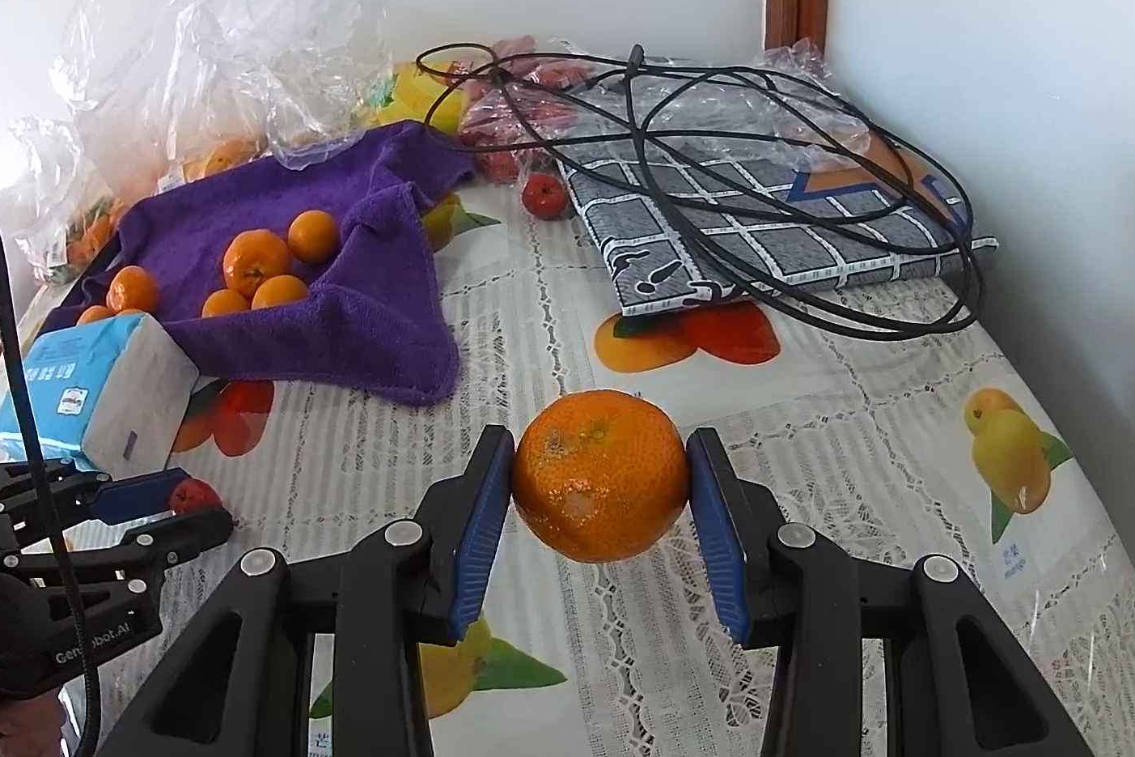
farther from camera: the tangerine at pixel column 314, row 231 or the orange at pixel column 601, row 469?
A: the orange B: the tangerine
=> B
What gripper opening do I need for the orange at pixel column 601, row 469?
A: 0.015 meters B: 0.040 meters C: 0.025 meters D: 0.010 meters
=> B
